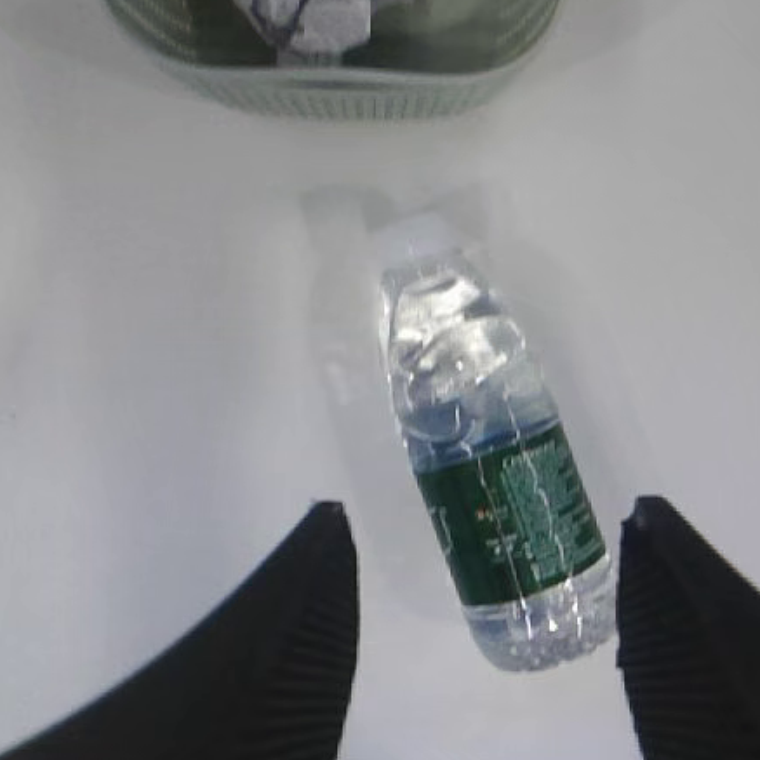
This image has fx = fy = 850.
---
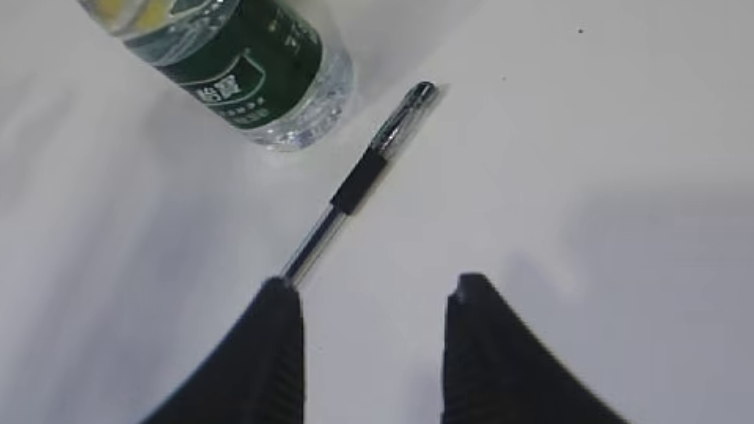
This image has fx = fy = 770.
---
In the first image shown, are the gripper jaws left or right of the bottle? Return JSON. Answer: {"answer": "left"}
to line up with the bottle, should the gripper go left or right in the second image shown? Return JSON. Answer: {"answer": "left"}
